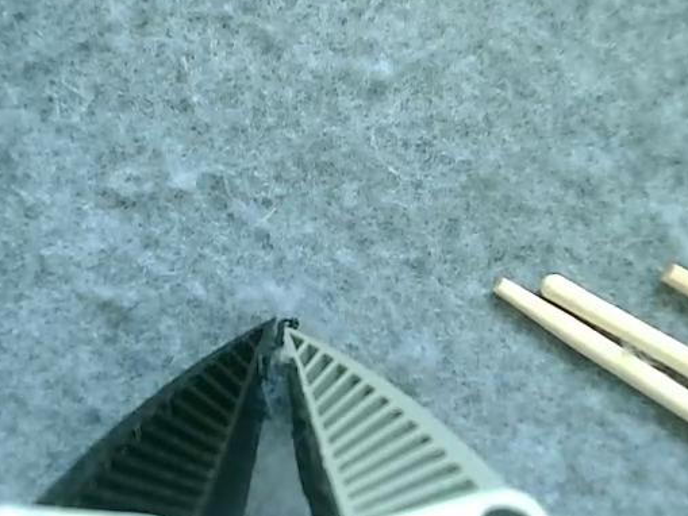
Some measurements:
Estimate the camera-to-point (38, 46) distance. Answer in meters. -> Point (38, 46) sits about 0.135 m away.
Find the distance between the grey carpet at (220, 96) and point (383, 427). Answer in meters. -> Around 0.082 m, point to point.
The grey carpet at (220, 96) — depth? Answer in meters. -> About 0.137 m.
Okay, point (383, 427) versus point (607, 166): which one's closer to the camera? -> Looks like point (383, 427).
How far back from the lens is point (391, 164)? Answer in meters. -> It's about 0.138 m away.
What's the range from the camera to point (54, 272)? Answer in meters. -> It's about 0.132 m away.
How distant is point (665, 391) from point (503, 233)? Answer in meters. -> They're about 0.047 m apart.
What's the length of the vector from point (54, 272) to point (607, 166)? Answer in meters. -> About 0.126 m, straight-line.
